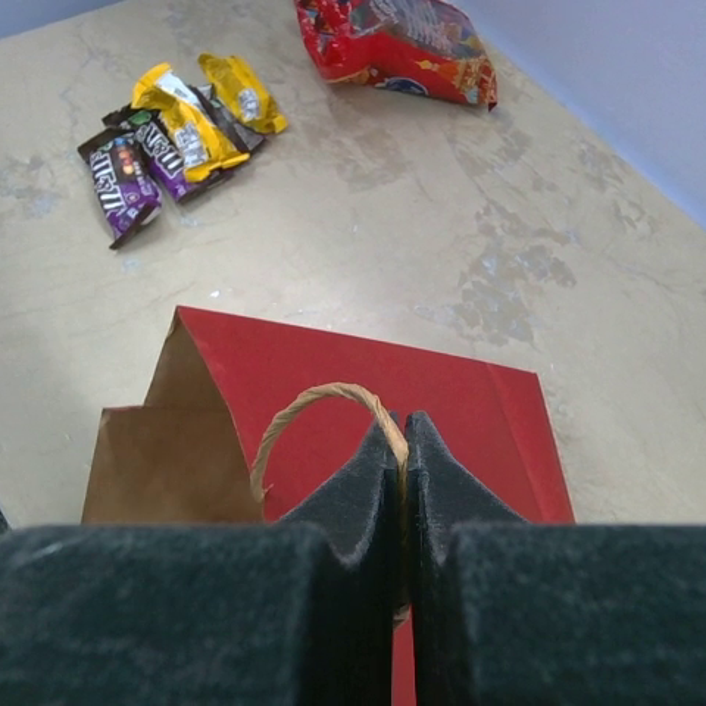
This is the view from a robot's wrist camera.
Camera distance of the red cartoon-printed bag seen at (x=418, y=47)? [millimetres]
Its depth is about 592 mm.
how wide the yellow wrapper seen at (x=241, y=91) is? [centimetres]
Around 4.2 cm, I'd say.
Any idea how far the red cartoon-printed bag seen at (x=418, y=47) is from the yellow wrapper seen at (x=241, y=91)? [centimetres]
Roughly 18.8 cm in a straight line.
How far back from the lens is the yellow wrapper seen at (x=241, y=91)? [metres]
Its depth is about 0.590 m.
